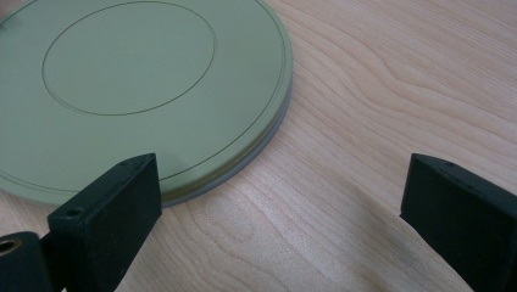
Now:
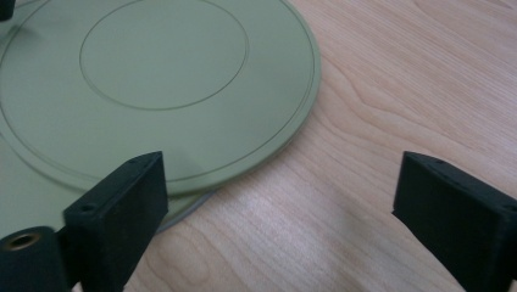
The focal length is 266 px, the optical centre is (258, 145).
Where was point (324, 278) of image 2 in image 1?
[366, 238]
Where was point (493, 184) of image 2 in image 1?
out of view
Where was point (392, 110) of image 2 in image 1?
[425, 85]
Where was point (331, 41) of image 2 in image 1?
[361, 24]
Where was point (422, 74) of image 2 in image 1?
[455, 53]
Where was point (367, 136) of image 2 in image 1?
[402, 109]
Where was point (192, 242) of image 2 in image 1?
[234, 202]
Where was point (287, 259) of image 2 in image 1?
[328, 220]
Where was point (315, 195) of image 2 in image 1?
[353, 161]
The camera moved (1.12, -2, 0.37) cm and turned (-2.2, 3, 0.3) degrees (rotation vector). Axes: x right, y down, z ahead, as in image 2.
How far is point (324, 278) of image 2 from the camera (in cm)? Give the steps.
Same point in image 1: (366, 238)
Lens distortion: small
Corrected for the turn = (366, 238) rotated by (2.2, -3, -0.3) degrees = (349, 224)
Disparity in y = 224 − 278 = -54 px
Pixels from centre = 224 − 145 = 79 px
Depth = (focal length × move down − pixels from centre × move ahead) / disparity = (266 × (-2) − 79 × 0.37) / (-54) = (-532 − 29.23) / (-54) = -561.23 / (-54) = 10.4 cm
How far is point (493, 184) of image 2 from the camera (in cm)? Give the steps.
Same point in image 1: out of view, so can't triangulate
Depth by eye ≈ 12.9 cm
